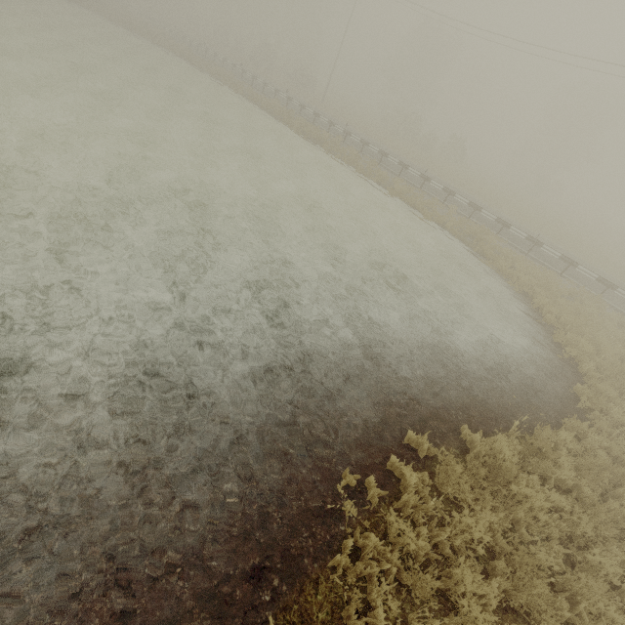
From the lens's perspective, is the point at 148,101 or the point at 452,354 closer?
the point at 452,354

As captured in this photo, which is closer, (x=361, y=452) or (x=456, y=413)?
(x=361, y=452)

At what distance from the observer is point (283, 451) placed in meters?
4.95

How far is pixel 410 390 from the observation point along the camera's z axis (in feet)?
22.9

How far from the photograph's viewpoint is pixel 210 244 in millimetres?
8953

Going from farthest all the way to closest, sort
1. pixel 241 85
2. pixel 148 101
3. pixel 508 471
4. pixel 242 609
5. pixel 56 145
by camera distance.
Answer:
1. pixel 241 85
2. pixel 148 101
3. pixel 56 145
4. pixel 508 471
5. pixel 242 609

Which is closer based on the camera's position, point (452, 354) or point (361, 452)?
point (361, 452)

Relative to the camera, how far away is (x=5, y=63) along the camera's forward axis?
49.6 feet

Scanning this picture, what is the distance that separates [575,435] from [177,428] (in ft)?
29.9

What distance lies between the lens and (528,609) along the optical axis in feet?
13.7

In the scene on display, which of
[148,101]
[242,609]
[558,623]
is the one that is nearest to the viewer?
[242,609]

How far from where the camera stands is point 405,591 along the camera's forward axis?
4066 millimetres

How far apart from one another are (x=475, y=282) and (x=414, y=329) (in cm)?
624

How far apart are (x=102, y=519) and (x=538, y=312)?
1515 centimetres

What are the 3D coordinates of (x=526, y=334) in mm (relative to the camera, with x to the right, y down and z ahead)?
(7652, 784, 11156)

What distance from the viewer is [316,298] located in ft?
28.1

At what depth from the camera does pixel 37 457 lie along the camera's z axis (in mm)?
3918
